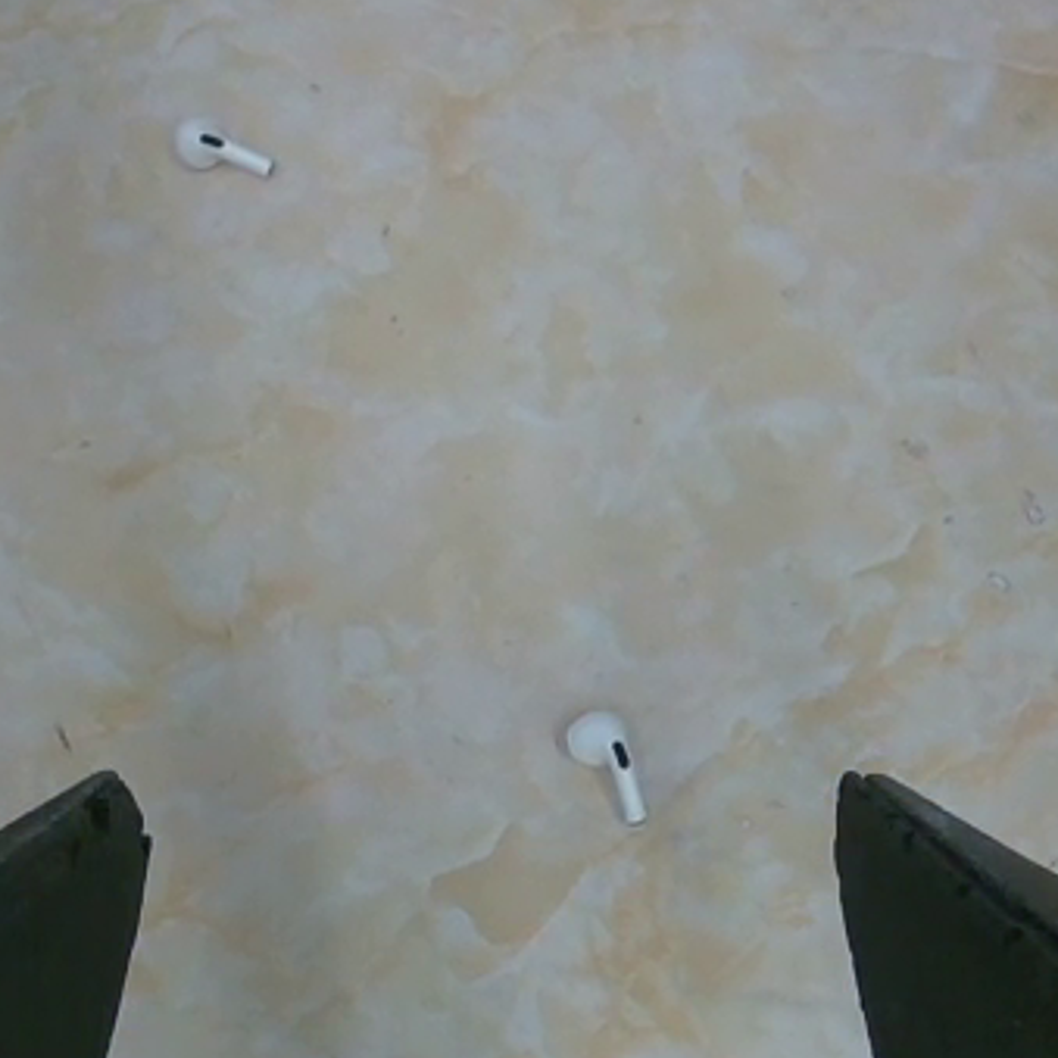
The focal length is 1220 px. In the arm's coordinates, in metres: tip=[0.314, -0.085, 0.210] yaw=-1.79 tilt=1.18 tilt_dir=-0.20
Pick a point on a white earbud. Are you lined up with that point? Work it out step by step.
White earbud: pixel (597, 741)
Where the gripper would land if lowered straight down: (544, 938)
Gap right in the image ≈ 0.016 m
Gap up in the image ≈ 0.053 m
Image right, in the arm's axes = (cos(yaw), sin(yaw)) = (cos(-1.79), sin(-1.79)) = (-0.217, -0.976)
Image up, in the arm's axes = (-sin(yaw), cos(yaw)) = (0.976, -0.217)
Move = gap right × image right + gap up × image up = 0.016 × (-0.217, -0.976) + 0.053 × (0.976, -0.217) = (0.048, -0.027) m
Target = tip + move = (0.314, -0.085) + (0.048, -0.027) = (0.362, -0.112) m
Distance to move = √(0.048² + (-0.027)²) = 0.055 m
Lined up (within 0.02 m)? 0.055 ≥ 0.02, so no
